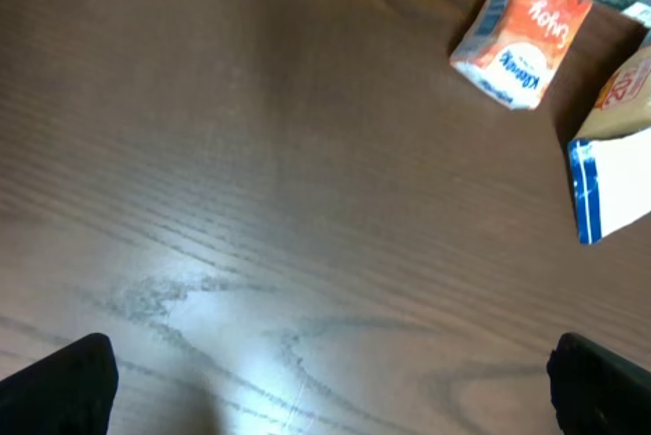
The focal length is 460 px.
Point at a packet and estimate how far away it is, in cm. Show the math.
Position in the image: (510, 52)
Edges: (485, 6), (564, 53)
Size in pixels = sqrt((564 - 485)^2 + (53 - 6)^2) = 92 px
Physical size: about 5.1 cm
Depth = focal length * physical size / size in pixels = 460 * 5.1 / 92 = 25.5 cm
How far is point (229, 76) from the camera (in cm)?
26.3
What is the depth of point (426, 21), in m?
0.272
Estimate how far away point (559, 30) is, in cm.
24.8
